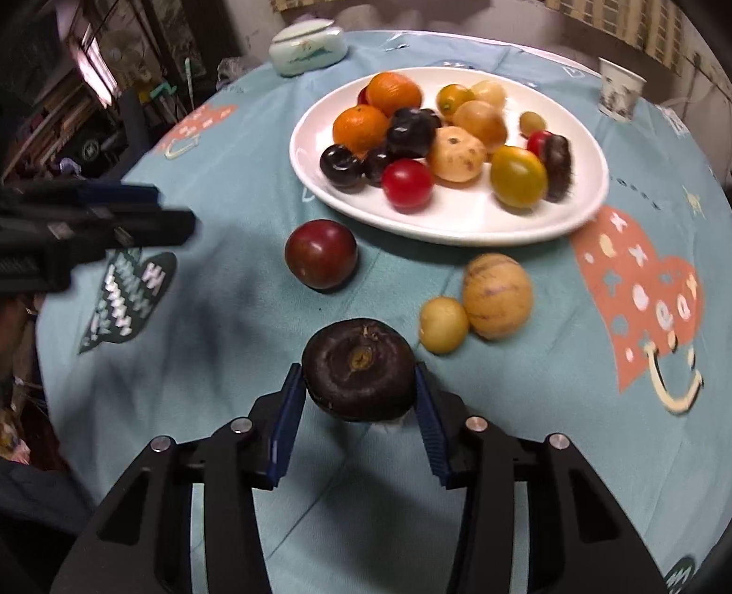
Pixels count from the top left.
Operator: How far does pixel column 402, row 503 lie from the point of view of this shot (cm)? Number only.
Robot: 11.1
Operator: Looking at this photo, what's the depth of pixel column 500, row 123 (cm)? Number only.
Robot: 16.2
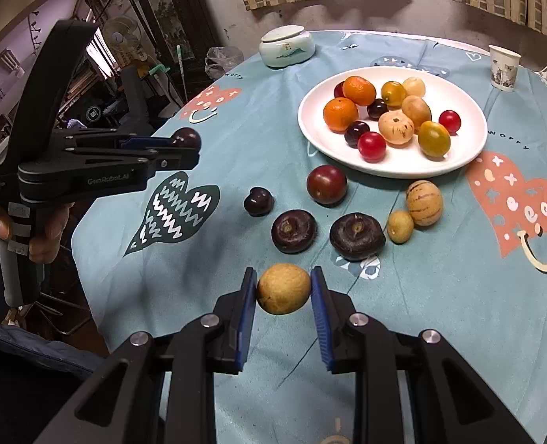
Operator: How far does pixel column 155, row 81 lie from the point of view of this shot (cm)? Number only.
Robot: 226.4
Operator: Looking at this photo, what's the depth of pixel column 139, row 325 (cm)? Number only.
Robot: 22.9
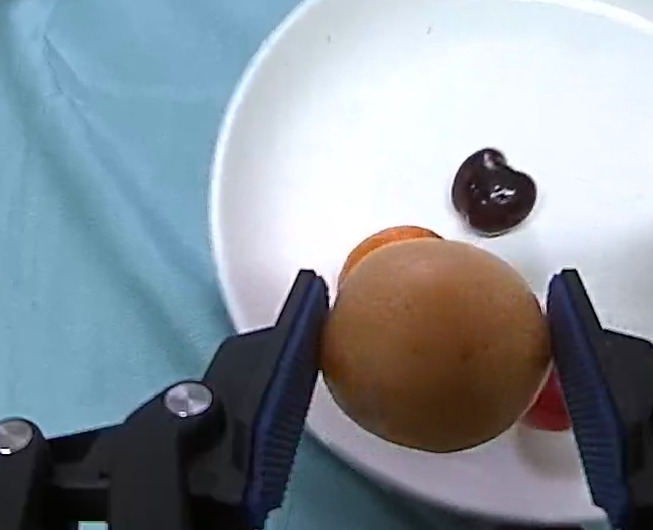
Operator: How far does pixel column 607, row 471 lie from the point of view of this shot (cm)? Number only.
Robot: 7.6
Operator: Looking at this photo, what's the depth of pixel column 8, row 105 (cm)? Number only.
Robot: 28.5
